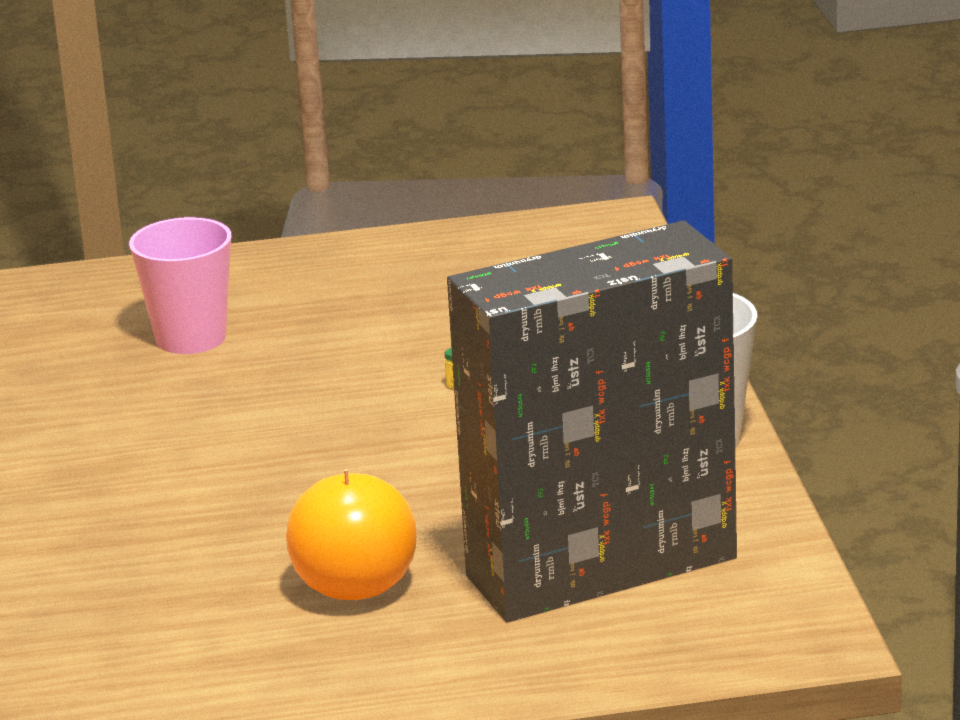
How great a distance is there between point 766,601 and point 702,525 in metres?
0.065

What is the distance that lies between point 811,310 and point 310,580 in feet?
7.998

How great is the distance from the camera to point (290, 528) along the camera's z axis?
6.219 feet

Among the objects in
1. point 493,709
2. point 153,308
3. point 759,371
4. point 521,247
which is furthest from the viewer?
point 759,371

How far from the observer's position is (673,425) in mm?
1871

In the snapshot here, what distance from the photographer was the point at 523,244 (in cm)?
237.6

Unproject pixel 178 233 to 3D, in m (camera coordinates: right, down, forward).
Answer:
(-0.226, -0.095, 2.256)

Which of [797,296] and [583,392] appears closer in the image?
[583,392]

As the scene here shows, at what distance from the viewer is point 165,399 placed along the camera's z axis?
7.132 feet

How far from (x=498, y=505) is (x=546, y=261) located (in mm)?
153

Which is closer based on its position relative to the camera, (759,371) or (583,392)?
(583,392)

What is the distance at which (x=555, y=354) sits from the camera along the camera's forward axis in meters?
1.813

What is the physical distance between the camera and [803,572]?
1.917 m

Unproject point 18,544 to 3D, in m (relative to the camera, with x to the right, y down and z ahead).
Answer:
(-0.307, 0.123, 2.001)

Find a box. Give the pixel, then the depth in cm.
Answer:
(595, 417), 184.4 cm

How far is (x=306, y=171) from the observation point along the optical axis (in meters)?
3.571

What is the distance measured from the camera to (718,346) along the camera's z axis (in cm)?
186.0

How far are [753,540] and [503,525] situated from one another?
0.640 feet
